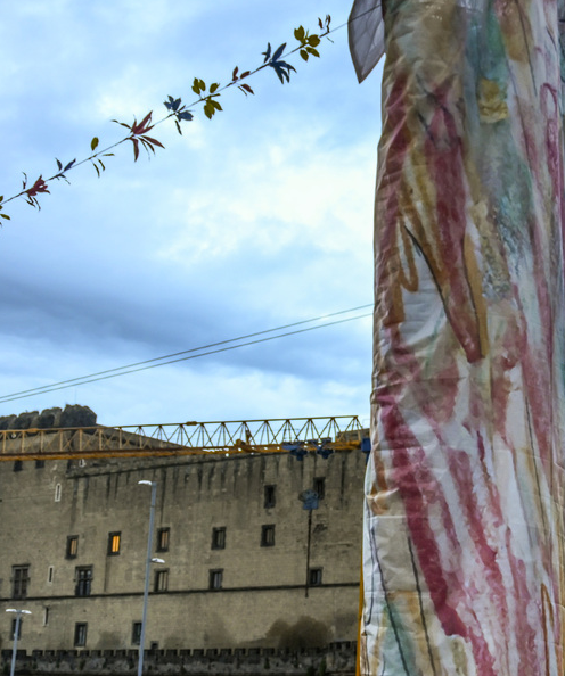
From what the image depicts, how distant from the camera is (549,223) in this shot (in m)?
10.8

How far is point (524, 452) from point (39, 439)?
5641 centimetres

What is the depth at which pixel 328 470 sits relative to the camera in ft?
179

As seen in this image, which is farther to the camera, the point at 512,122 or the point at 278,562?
the point at 278,562

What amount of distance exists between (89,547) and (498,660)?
53680mm

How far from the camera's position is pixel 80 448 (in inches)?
2445

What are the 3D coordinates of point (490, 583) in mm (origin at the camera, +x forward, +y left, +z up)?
(9574, -1558, -1839)

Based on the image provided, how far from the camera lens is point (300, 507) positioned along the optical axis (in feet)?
180

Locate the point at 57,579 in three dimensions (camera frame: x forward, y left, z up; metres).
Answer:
(61.99, 10.88, -11.71)

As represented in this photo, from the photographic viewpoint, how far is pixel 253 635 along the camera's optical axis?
54.8 m

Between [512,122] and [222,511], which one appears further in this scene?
[222,511]

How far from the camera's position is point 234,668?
51.9 meters

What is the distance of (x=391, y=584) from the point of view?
31.7 feet

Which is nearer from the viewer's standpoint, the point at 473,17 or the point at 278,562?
the point at 473,17

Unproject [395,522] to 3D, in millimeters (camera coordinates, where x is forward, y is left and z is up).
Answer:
(9785, -866, -1414)

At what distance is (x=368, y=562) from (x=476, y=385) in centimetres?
161

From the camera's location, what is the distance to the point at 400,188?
10.5 metres

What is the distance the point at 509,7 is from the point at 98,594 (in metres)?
52.7

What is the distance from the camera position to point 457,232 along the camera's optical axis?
33.5ft

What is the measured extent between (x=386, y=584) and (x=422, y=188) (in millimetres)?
3148

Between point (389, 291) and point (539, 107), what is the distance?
81.4 inches
